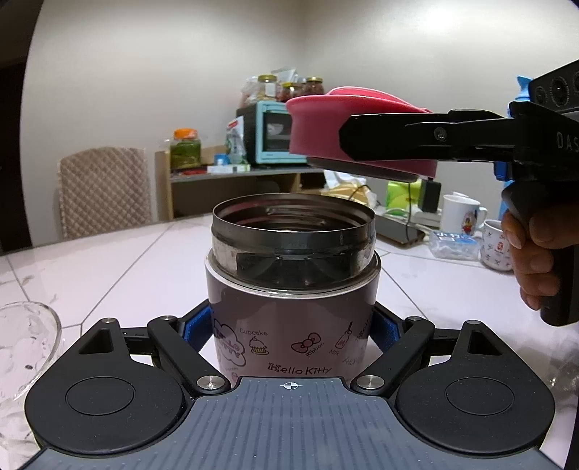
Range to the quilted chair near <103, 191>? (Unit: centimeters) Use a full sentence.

From where the picture was taken, the quilted chair near <103, 191> is about 91.6 centimeters away.

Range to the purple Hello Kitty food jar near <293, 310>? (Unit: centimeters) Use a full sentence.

From where the picture was taken, the purple Hello Kitty food jar near <293, 310> is about 9.0 centimeters away.

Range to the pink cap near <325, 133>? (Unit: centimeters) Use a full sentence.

From where the picture was taken, the pink cap near <325, 133> is about 10.7 centimeters away.

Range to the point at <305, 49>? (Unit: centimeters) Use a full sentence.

From where the picture was taken, the point at <305, 49> is about 135.0 centimeters away.

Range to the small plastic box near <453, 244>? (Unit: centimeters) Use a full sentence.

From where the picture was taken, the small plastic box near <453, 244> is about 38.6 centimeters away.

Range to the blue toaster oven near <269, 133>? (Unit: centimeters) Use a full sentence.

From where the picture was taken, the blue toaster oven near <269, 133> is about 115.0 centimeters away.

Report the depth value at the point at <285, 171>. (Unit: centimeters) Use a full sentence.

The point at <285, 171> sits 116.3 centimeters from the camera.

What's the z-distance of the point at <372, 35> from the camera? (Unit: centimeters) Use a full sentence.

In this image, the depth of the point at <372, 35> is roughly 98.3 centimeters.

